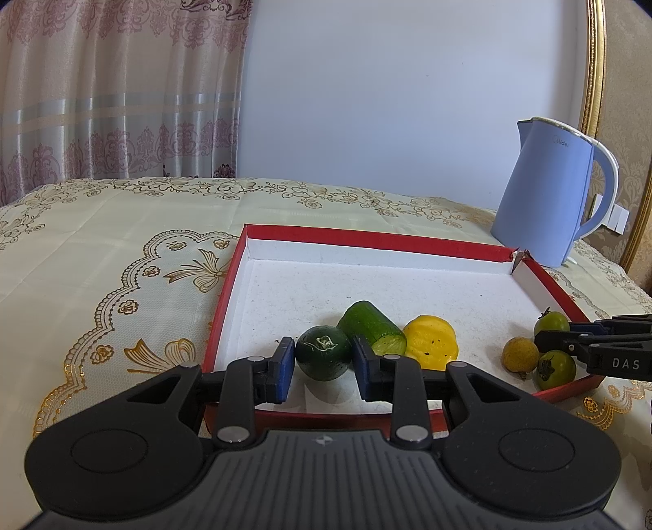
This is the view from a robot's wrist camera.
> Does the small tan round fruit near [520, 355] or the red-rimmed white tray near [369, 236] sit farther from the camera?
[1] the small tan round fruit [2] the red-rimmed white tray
[2] the red-rimmed white tray
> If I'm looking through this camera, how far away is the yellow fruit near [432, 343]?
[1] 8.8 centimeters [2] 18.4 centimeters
[2] 18.4 centimeters
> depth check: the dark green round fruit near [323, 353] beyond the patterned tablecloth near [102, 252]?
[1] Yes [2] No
[2] No
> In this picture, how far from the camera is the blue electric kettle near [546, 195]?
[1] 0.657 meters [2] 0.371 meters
[2] 0.371 meters
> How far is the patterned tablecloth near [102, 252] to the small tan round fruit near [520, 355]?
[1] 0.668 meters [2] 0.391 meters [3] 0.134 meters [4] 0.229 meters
[2] 0.391 meters
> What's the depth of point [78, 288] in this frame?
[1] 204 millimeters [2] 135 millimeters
[1] 204 millimeters
